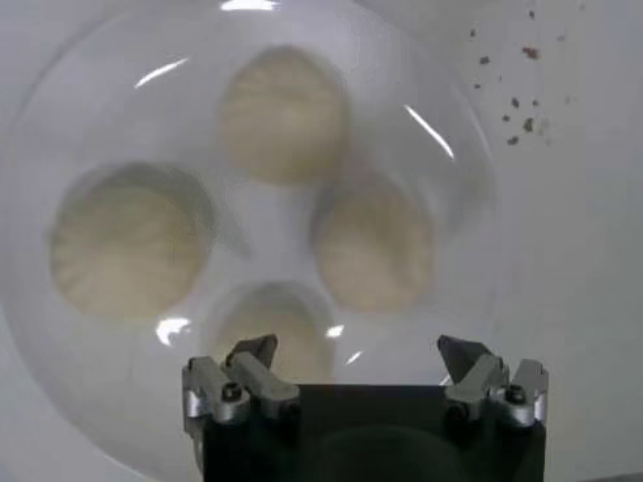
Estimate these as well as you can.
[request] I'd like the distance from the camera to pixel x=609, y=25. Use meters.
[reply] About 0.338 meters.
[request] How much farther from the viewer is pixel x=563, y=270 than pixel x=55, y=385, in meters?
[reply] About 0.074 meters.
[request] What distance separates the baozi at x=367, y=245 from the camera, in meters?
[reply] About 0.305 meters.
